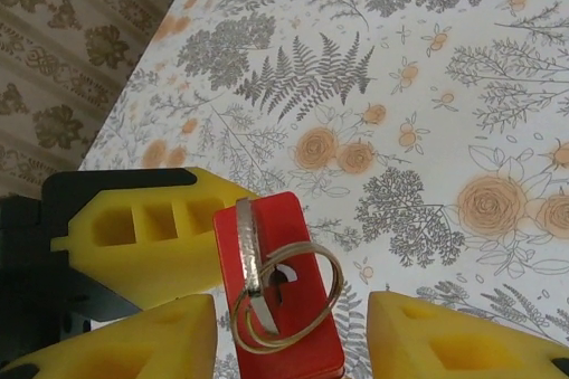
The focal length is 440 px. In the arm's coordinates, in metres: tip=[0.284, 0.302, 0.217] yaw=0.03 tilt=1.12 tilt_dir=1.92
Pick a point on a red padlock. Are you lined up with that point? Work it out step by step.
Red padlock: at (313, 360)
Going straight down, the gripper lands at: (291, 313)
Offset right in the picture ≈ 0.007 m
Offset up in the picture ≈ -0.010 m
Picture right, in the arm's axes = (cos(yaw), sin(yaw)) = (cos(0.03), sin(0.03)) = (1.000, 0.030)
Picture up, in the arm's axes = (-sin(yaw), cos(yaw)) = (-0.030, 1.000)
Move = offset right · picture right + offset up · picture up = 0.007 · (1.000, 0.030) + (-0.010) · (-0.030, 1.000) = (0.007, -0.010) m
New position = tip + move = (0.284, 0.302) + (0.007, -0.010) = (0.291, 0.292) m
Length of the move = √(0.007² + (-0.010)²) = 0.012 m
Lined up (within 0.02 m)? 0.012 < 0.02, so yes
